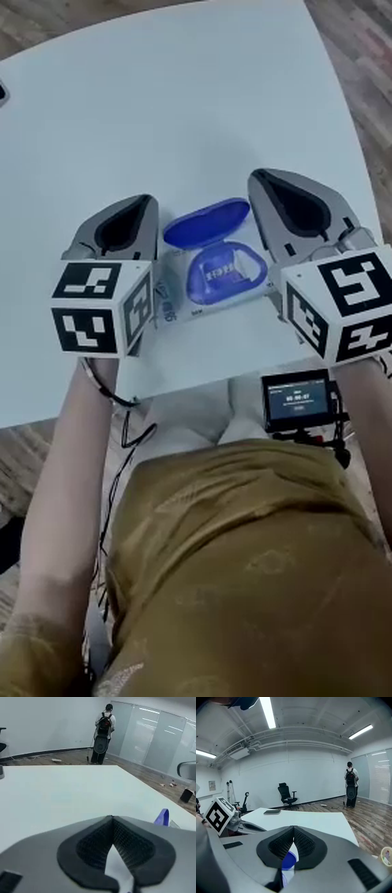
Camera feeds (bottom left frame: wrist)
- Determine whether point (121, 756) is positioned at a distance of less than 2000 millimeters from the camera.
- No
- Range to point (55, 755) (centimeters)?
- About 252.8 centimeters
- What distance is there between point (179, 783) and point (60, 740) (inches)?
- About 174.1 inches
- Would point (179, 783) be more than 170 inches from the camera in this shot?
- No
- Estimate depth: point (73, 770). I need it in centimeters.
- About 34.7 centimeters
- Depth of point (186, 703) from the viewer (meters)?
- About 1.623 meters
